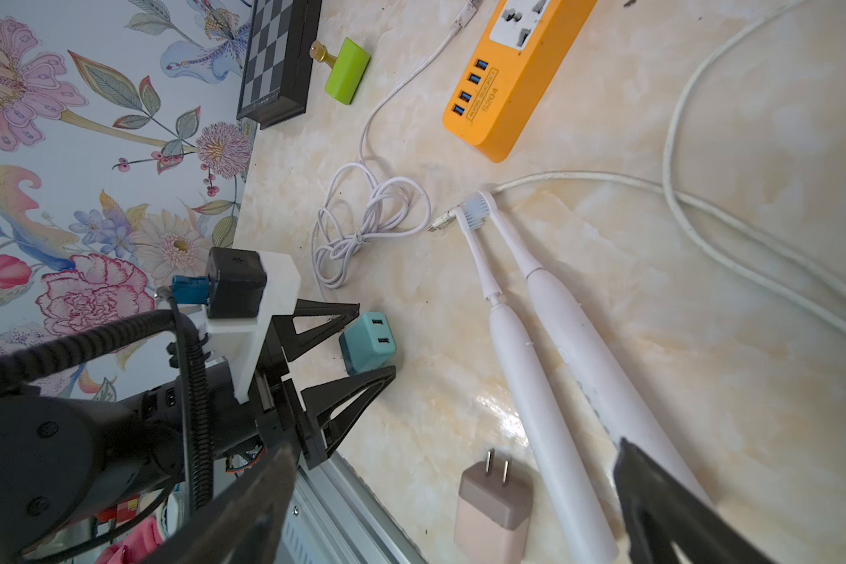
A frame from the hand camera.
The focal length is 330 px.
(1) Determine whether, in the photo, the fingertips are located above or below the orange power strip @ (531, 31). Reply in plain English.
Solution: The fingertips appear below the orange power strip @ (531, 31) in the photo.
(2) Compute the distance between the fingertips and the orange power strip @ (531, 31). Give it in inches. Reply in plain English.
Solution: Distance from the fingertips to the orange power strip: 9.1 inches.
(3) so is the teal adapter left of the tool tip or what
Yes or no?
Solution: Yes.
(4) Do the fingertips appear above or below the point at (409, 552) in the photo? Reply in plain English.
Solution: In the photo, the fingertips are above the point at (409, 552).
